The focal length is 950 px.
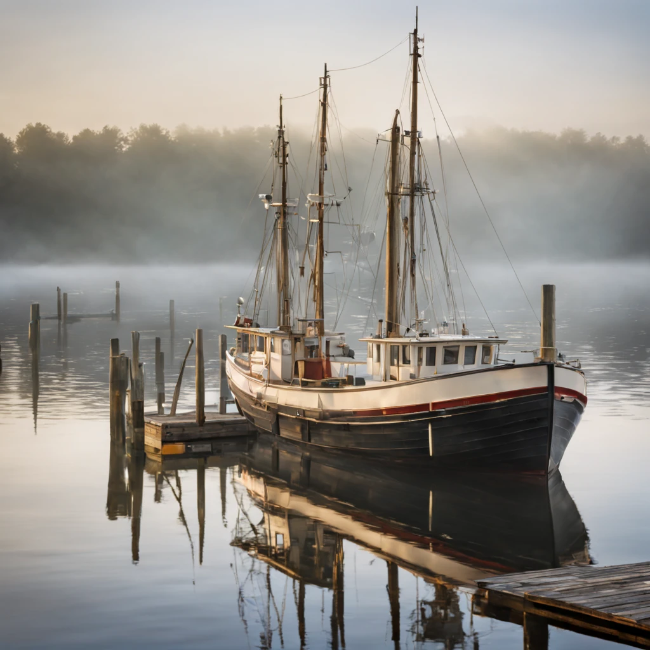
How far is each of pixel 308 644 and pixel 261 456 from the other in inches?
601

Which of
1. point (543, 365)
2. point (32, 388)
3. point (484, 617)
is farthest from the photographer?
point (32, 388)

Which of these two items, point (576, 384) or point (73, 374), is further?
point (73, 374)

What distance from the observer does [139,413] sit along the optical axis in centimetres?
3034

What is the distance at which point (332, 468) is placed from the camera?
29078mm

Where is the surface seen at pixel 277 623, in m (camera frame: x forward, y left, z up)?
(16.31, 0.81, -5.13)

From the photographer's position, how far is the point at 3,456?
101 ft

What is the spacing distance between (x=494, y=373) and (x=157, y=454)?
11.1 m

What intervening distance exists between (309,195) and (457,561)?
55.0 feet

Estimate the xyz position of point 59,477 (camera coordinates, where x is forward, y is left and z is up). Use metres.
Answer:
(27.88, 7.78, -4.48)

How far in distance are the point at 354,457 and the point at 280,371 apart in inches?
179

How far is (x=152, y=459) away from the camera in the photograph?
29.8 meters

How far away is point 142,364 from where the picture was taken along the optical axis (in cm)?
3080

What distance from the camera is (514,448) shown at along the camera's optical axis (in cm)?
2630

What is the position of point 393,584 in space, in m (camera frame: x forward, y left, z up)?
(18.16, -1.32, -4.96)

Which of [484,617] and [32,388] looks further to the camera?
[32,388]

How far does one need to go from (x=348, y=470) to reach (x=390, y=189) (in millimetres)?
9146

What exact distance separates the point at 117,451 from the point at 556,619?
20112 millimetres

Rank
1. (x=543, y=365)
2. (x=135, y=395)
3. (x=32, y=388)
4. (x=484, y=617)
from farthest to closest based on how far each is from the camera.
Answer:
(x=32, y=388) > (x=135, y=395) > (x=543, y=365) > (x=484, y=617)

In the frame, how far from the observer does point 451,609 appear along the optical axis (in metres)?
16.6

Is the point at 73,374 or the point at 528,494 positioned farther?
the point at 73,374

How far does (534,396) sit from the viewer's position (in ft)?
83.6

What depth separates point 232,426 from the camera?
1232 inches
